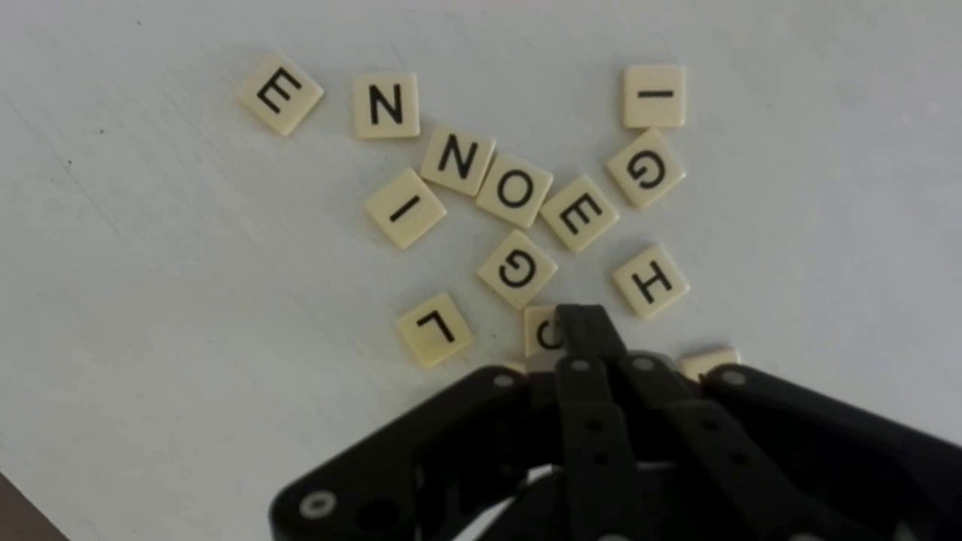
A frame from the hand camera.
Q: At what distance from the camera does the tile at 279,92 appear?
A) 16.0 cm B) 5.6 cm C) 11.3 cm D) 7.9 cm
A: A
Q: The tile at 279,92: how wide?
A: 1.9 cm
